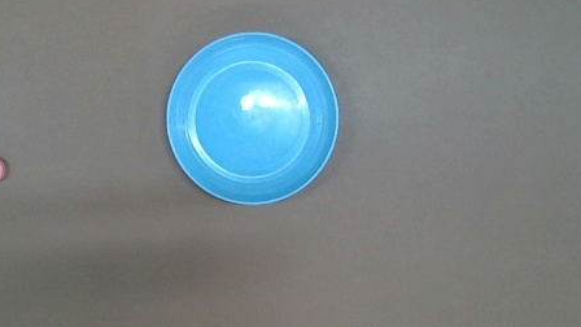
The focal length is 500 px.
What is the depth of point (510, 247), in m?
0.594
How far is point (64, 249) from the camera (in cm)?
62.2
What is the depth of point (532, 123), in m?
0.585
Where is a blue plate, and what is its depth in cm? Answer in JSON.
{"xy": [253, 105], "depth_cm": 59.2}
